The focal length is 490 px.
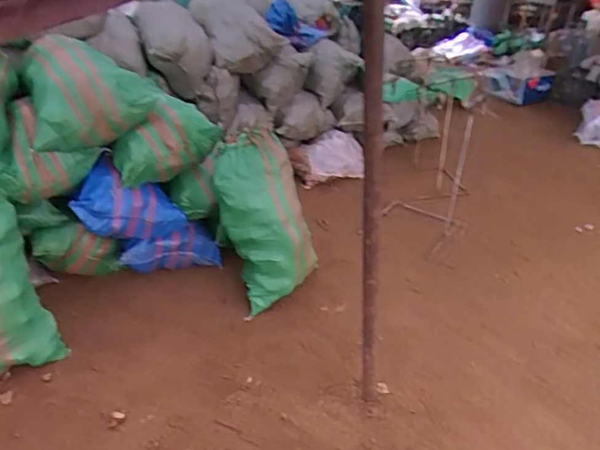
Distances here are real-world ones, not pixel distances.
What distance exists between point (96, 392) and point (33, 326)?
0.31 metres

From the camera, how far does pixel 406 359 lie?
5.951ft

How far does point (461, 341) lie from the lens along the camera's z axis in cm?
190.7

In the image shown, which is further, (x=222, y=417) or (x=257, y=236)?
(x=257, y=236)

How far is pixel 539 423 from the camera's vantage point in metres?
1.56

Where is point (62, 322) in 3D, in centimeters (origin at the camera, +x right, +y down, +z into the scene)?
(-89.3, 36.5, 184.4)

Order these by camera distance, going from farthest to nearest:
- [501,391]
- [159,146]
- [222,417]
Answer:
[159,146], [501,391], [222,417]

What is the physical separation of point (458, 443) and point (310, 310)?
2.386 ft

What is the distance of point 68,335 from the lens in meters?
1.82

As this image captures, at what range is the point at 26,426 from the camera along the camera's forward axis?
4.887ft

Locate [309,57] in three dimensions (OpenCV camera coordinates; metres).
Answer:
(0.054, -0.912, 2.663)

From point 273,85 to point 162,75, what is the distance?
61.6cm

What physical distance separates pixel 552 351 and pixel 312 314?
35.32 inches

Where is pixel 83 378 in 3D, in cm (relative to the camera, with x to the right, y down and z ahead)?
(-75.3, 53.3, 170.7)

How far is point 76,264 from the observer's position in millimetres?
2055

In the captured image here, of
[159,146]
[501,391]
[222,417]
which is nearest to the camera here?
[222,417]

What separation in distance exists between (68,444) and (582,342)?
1.79 m

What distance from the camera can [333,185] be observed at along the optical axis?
9.517 ft

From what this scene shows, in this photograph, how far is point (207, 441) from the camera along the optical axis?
147.0cm

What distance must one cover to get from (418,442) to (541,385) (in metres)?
0.57

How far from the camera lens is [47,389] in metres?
1.64

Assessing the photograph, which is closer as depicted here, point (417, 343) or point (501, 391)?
point (501, 391)

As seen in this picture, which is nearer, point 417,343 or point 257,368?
point 257,368
